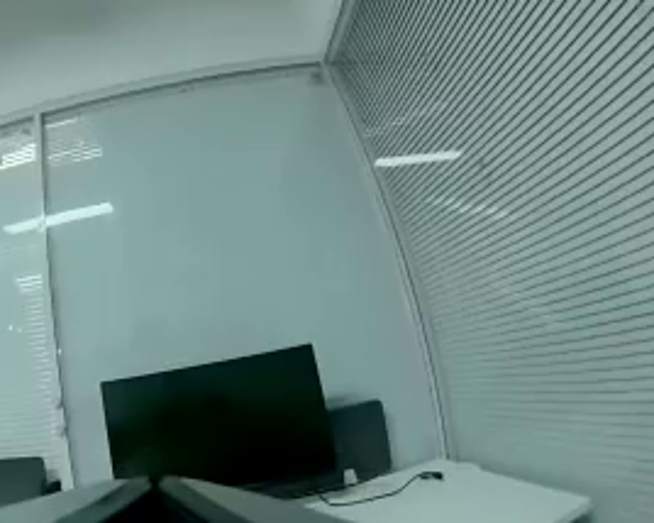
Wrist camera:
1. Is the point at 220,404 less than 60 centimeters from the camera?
no
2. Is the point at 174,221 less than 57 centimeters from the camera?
no
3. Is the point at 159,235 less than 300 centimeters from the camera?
yes
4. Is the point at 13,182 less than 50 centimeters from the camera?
no
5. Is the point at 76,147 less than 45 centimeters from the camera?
no
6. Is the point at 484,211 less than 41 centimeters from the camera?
no
